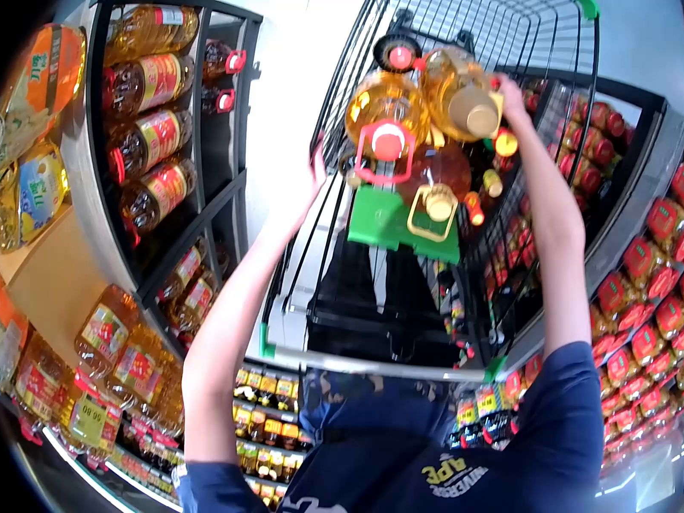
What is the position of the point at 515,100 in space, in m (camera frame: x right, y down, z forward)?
(0.316, -0.296, 0.349)

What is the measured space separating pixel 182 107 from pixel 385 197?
68.7cm

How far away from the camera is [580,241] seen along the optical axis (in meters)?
0.218

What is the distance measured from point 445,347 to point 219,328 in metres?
0.598

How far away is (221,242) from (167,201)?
66.3 cm

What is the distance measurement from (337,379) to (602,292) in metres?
0.542

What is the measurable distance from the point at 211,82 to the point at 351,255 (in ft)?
2.741

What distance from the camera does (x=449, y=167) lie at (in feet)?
1.535

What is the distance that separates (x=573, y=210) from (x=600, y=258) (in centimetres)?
21.1

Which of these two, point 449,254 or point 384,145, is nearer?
point 384,145

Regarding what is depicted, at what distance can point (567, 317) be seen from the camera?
0.621 feet

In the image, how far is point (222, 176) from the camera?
1034 millimetres

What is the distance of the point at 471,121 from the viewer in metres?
0.307

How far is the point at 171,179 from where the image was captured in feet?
2.060

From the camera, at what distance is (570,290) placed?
19.5 centimetres

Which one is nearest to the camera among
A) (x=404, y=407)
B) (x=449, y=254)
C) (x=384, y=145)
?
(x=384, y=145)

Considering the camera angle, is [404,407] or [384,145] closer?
[384,145]

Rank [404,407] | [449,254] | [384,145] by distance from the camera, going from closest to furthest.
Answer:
[384,145] → [404,407] → [449,254]

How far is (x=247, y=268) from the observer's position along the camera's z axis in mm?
309

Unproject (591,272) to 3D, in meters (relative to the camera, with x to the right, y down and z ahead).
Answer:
(0.462, 0.032, 0.327)

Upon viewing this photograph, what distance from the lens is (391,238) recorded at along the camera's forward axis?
557 millimetres

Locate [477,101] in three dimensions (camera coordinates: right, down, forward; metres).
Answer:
(0.202, -0.242, 0.315)
